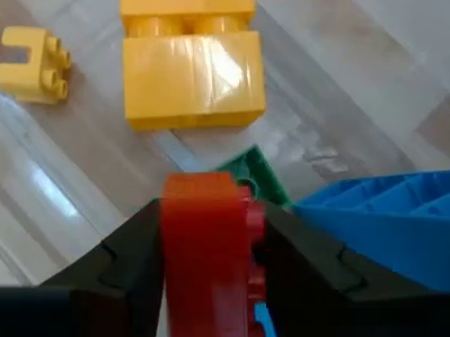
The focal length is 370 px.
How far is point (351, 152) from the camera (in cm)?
19.9
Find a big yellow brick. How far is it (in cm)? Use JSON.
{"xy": [187, 49], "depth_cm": 16.5}
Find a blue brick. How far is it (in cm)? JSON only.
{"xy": [425, 218], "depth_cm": 8.9}
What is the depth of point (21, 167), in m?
0.20
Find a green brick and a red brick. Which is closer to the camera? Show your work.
Green brick: pixel (258, 176), depth ~ 17.1 cm
Red brick: pixel (203, 218), depth ~ 8.4 cm
Compare the depths: 8.4 < 17.1
Answer: red brick
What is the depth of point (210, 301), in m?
0.09
